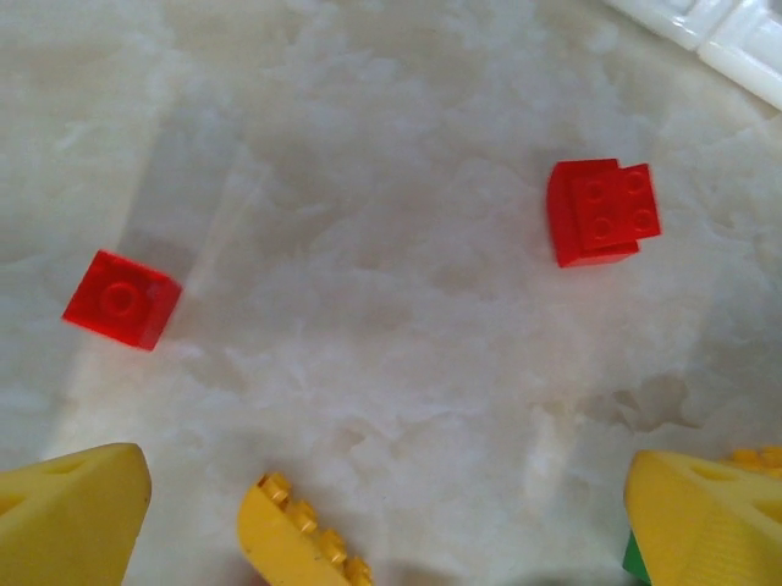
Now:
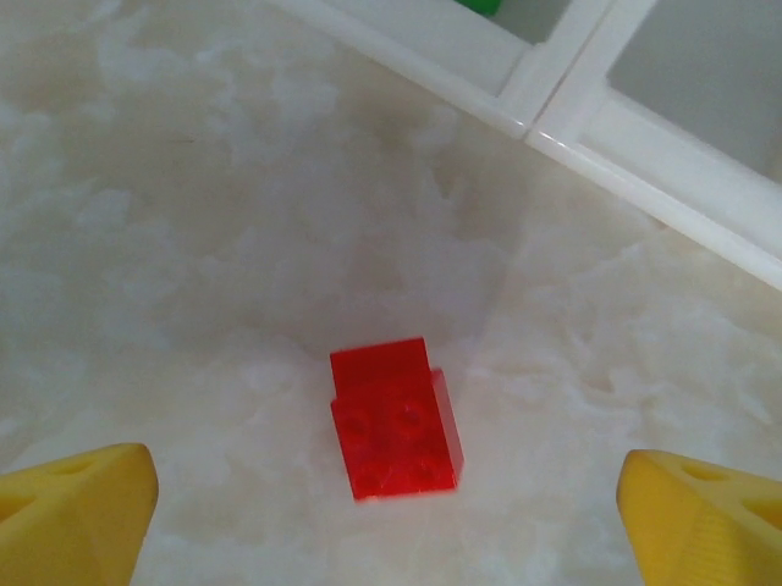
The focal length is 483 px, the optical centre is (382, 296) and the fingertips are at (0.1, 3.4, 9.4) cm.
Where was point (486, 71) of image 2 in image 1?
out of view
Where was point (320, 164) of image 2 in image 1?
[525, 54]
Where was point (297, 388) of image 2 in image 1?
[516, 203]
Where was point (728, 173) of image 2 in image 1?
out of view
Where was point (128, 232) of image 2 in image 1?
[396, 88]
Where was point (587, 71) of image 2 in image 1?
out of view
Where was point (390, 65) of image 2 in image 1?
out of view
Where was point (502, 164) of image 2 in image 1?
[651, 64]
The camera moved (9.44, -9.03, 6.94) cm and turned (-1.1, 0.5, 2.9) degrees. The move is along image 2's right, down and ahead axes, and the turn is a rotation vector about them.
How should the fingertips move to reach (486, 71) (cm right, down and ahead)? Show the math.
Same point in image 1: out of view, so can't triangulate
Depth: about 16.6 cm
Right of the camera = (x - centre x) * depth / focal length = (486 - 382) * 16.6 / 483 = 3.6 cm
Down from the camera = (y - centre y) * depth / focal length = (71 - 296) * 16.6 / 483 = -7.7 cm
Offset = (right, down, depth) - fingertips = (3.6, -7.7, 16.6) - (0.1, 3.4, 9.4) = (3.5, -11.1, 7.2) cm
Would closing now pinch that exact spot? no
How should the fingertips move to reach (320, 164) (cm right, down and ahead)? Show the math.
Same point in image 1: (525, 54)
Lens distortion: small
With the camera's turn undone = (525, 54) rotated by (1.1, -0.5, -2.9) degrees = (509, 36)
Parallax in x = 509 - 320 = 189 px
Pixels from centre = 509 - 382 = 127 px
Depth = (focal length * move right - pixels from centre * move ahead) / parallax = (483 * 9.44 - 127 * 6.94) / 189 = (4559.52 - 881.38) / 189 = 3678.14 / 189 = 19.5 cm
Right of the camera = (x - centre x) * depth / focal length = (320 - 382) * 19.5 / 483 = -2.5 cm
Down from the camera = (y - centre y) * depth / focal length = (164 - 296) * 19.5 / 483 = -5.3 cm
Offset = (right, down, depth) - fingertips = (-2.5, -5.3, 19.5) - (0.1, 3.4, 9.4) = (-2.6, -8.7, 10.1) cm
Would closing now pinch that exact spot? no
